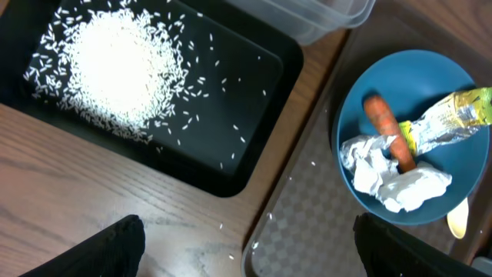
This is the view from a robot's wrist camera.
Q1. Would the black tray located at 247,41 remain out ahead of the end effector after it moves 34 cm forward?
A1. No

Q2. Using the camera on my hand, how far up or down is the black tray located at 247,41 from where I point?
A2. Up 4.6 cm

